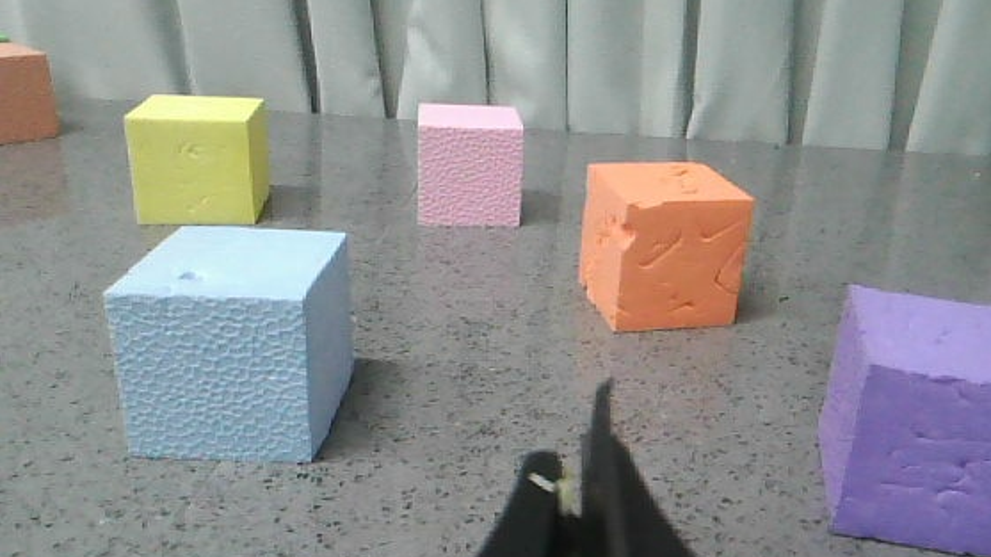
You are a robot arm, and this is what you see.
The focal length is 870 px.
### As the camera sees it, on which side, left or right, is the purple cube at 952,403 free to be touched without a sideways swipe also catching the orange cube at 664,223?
Right.

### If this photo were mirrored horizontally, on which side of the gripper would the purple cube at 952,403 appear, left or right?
Left.

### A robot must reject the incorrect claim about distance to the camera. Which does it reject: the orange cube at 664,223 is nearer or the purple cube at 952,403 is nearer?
The orange cube is nearer.

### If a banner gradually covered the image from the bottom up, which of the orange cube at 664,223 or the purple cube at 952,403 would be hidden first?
The purple cube.

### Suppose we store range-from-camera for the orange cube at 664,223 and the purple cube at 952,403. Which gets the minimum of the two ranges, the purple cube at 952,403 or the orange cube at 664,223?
The purple cube.

